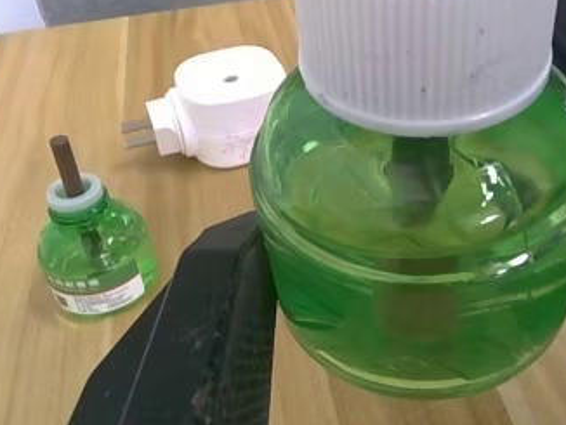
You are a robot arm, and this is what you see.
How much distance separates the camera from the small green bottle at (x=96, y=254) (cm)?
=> 26.3
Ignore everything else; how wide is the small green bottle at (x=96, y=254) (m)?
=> 0.036
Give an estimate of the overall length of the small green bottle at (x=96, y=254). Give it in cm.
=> 7.4
